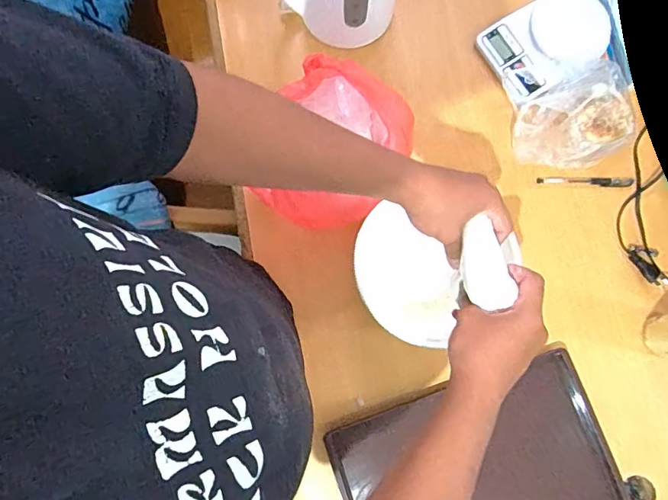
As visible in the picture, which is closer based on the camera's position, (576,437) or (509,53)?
(576,437)

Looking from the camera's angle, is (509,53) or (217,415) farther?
(509,53)

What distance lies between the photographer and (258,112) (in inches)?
13.91

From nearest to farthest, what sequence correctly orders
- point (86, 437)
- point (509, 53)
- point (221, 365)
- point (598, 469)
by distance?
point (86, 437)
point (221, 365)
point (598, 469)
point (509, 53)

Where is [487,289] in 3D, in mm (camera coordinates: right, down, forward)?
(150, 38, 459)

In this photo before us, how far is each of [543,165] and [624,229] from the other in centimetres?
16.0

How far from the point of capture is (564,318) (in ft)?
2.339

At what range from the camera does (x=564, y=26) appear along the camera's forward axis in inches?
29.72

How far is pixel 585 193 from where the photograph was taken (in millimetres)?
736

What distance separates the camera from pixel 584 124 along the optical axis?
720 mm

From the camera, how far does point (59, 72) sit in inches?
9.57

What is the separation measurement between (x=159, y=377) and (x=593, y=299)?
673 mm

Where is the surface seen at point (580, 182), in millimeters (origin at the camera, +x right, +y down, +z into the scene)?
(386, -106, 737)

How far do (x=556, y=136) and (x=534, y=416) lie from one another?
0.423 meters

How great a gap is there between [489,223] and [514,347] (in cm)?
12.9

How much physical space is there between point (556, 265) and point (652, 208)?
0.178 m

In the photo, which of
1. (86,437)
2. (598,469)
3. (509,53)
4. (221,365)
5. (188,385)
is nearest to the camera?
(86,437)

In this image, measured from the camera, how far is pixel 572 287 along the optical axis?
2.358ft

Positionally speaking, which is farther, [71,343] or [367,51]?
[367,51]

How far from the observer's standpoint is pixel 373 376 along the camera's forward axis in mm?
689

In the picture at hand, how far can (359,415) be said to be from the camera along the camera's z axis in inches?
26.30

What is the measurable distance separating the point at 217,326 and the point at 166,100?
0.150 m

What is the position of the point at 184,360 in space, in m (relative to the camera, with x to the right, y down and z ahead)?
(-0.080, 0.059, 0.251)
